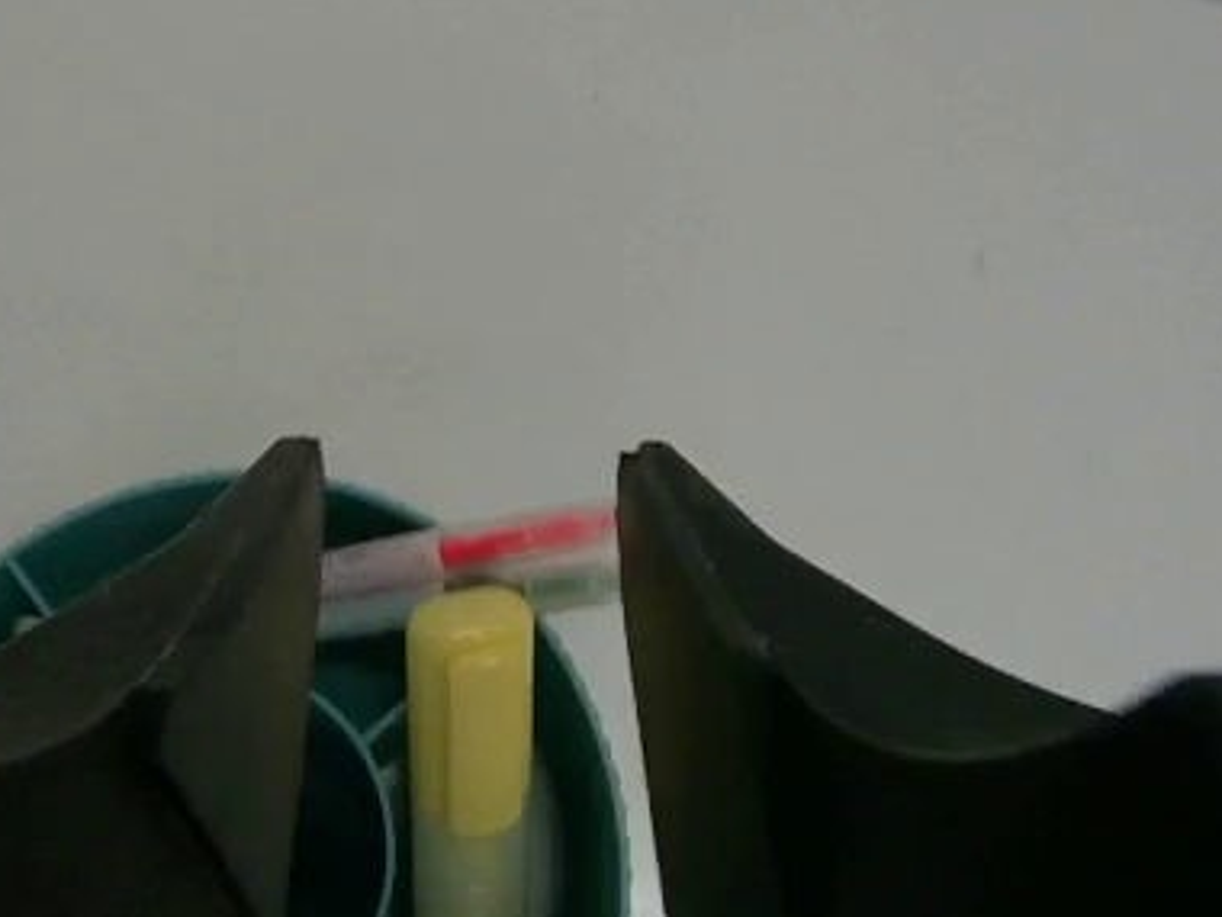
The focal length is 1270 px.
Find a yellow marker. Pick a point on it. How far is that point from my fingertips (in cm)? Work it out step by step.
Where the fingertips would meet: pixel (468, 470), depth ~ 14.9 cm
Yellow marker: pixel (464, 638), depth ~ 23.3 cm
Ahead = object depth - fingertip depth = 23.3 - 14.9 = 8.4 cm
Right of the fingertips ~ -0.2 cm
Down from the fingertips ~ 4.3 cm
Total distance = sqrt(ahead**2 + right**2 + down**2) = sqrt(8.4**2 + (-0.2)**2 + 4.3**2) = 9.4 cm
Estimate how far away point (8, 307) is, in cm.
37.5
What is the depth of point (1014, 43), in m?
0.446
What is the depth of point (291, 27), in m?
0.429
